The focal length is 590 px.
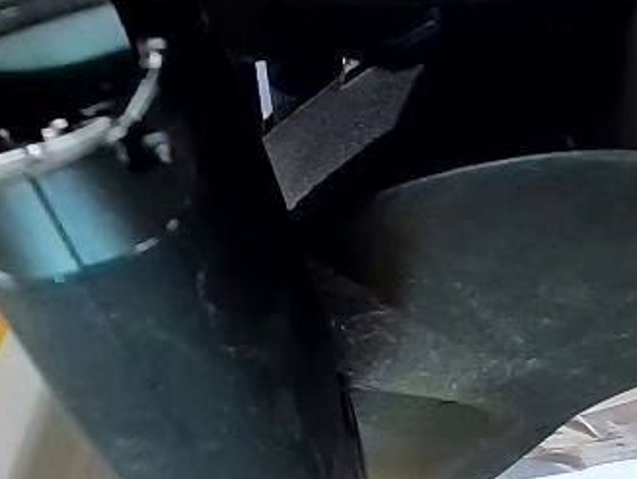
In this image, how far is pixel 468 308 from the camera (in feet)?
0.279

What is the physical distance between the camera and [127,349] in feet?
0.202

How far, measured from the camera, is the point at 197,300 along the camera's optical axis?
0.202ft

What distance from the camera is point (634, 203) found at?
7.5cm

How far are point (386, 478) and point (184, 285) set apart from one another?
6.7 cm

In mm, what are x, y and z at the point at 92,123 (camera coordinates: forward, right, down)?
(53, -20, -10)

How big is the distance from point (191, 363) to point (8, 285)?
0.020 metres

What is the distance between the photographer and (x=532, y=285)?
0.083 m

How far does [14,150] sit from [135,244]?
1.3 centimetres

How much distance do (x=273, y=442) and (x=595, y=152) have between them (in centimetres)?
5.3

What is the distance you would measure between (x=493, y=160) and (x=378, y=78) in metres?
0.021

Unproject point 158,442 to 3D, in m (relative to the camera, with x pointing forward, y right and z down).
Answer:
(0.069, -0.019, 0.024)

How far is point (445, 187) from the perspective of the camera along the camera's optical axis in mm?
73

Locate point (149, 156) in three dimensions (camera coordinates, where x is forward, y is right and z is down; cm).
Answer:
(5.4, -1.5, -0.8)

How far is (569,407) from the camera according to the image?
10.1 centimetres

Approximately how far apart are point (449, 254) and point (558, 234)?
0.015 m

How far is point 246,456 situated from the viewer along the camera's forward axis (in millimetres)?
73

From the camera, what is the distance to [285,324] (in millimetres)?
71
